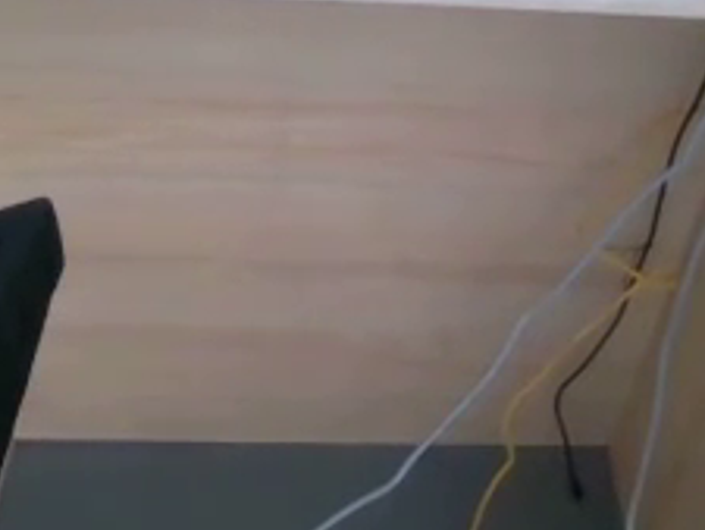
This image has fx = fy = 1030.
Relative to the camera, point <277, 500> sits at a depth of 1.19m.
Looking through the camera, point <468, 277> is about 1.05m away.
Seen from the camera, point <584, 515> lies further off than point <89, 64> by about 0.33m.
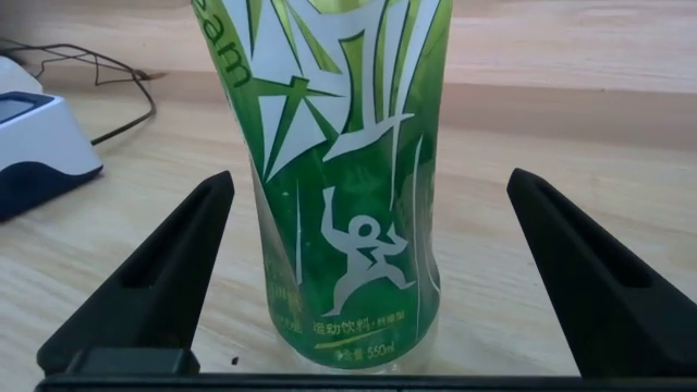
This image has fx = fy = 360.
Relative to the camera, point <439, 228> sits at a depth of 0.20m.
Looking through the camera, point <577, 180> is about 0.22m away.
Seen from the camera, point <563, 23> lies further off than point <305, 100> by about 0.26m.
